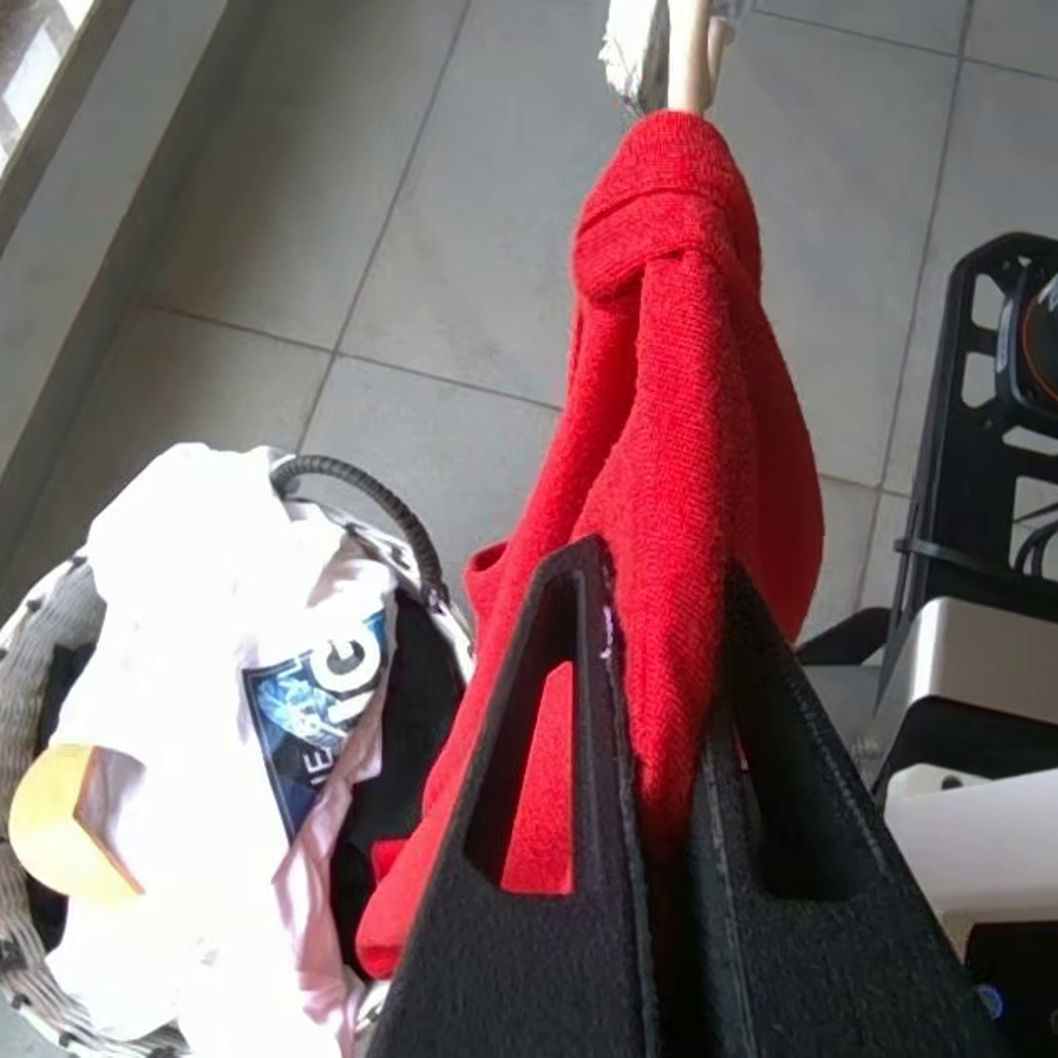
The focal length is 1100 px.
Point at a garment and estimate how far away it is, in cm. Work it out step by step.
Position in the image: (230, 692)
Edges: (190, 1045), (245, 454)
Size in pixels = √((245 - 190)² + (1045 - 454)²) = 594 px
Actual size ≈ 39.3 cm
Distance = focal length · actual size / size in pixels = 1100 · 39.3 / 594 = 72.8 cm
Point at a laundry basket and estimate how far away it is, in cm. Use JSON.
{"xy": [51, 625], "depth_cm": 77.4}
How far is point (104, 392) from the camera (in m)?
1.218
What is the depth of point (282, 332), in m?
1.245
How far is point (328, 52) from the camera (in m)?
1.376
